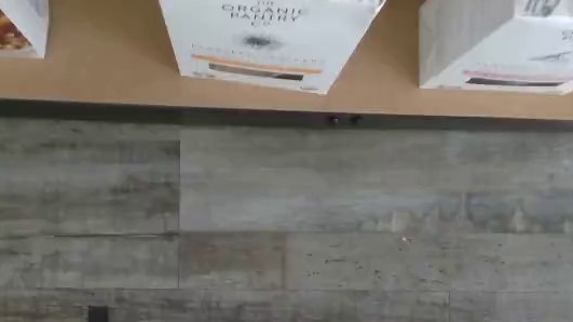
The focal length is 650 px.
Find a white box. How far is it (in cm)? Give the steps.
Pixel: (282, 27)
Opposite edges: (168, 30), (366, 30)
Apparent size = 366 - 168 = 198 px
True size ≈ 12.2 cm
Depth = focal length × true size / apparent size = 650 × 12.2 / 198 = 40.1 cm
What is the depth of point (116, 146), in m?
0.59
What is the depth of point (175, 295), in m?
0.59
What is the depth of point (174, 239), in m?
0.59
